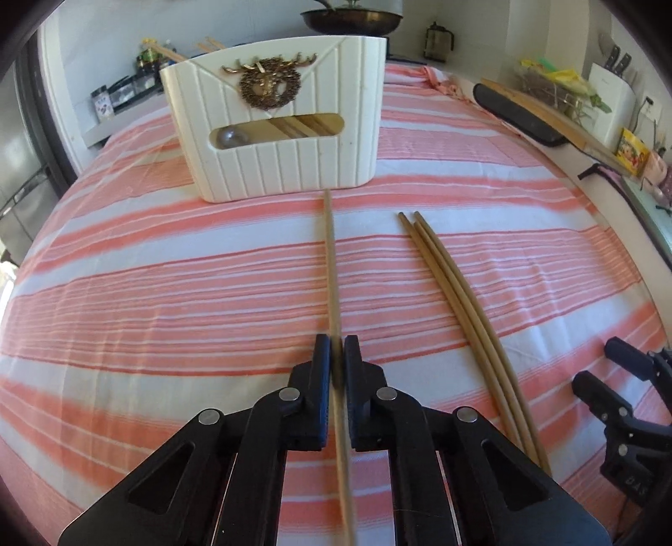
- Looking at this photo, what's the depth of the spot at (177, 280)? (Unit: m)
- It's 0.149 m away.
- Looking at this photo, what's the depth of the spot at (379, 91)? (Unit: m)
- It's 0.146 m away.
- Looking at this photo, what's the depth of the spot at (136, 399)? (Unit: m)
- It's 0.101 m away.
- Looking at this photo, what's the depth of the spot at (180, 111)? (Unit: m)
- It's 0.128 m away.
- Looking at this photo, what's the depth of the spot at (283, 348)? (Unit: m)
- It's 0.124 m away.
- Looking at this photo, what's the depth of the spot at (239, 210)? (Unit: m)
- It's 0.187 m away.
